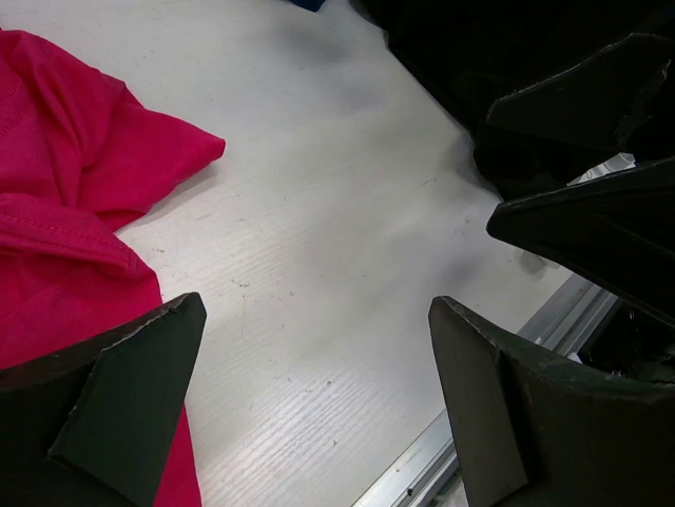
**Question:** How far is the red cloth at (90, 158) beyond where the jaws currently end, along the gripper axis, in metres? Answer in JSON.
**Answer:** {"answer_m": 0.121}

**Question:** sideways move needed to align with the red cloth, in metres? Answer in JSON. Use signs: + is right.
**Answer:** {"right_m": -0.141}

